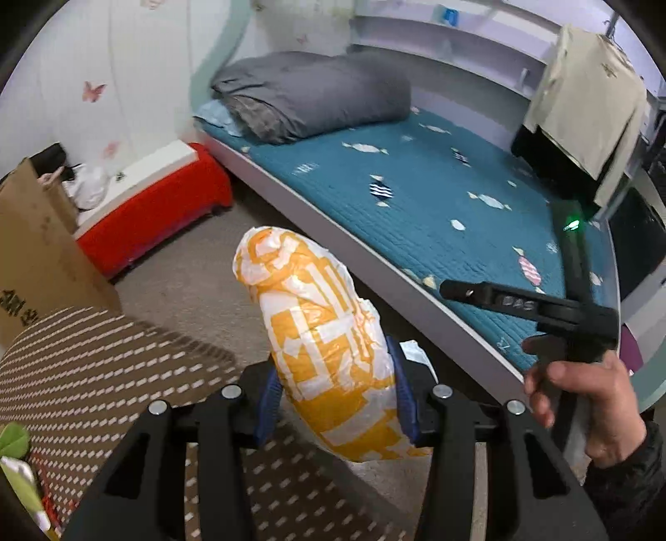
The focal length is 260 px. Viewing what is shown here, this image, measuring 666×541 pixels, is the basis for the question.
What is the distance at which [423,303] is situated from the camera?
0.568 m

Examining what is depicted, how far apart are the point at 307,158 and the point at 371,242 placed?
42.2 centimetres

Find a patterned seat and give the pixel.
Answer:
[104,366]

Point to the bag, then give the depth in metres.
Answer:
(325, 346), 0.093 metres

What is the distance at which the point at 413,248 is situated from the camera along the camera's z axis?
1.937ft

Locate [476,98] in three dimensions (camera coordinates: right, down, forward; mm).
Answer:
(801, -1017, 1011)

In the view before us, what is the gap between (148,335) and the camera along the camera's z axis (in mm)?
149

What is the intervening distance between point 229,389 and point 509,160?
4.919 ft

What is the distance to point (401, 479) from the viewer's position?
62.4 centimetres

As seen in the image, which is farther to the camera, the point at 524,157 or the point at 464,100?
the point at 464,100

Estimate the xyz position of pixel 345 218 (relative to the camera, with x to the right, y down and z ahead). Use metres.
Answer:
(0.029, -0.156, 0.651)

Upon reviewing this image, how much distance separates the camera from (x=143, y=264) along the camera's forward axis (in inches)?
40.32

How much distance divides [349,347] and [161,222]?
1.221 m

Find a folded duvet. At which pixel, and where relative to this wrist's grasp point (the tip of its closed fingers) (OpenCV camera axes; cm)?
(316, 92), offset (-6.8, -75.0, 66.2)

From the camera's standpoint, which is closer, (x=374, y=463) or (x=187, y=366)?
(x=187, y=366)

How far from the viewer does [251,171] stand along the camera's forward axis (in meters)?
0.872

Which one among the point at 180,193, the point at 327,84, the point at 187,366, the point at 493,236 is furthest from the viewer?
the point at 180,193

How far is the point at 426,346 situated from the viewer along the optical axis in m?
0.881

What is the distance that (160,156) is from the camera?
3.054ft

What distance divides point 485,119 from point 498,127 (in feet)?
0.286
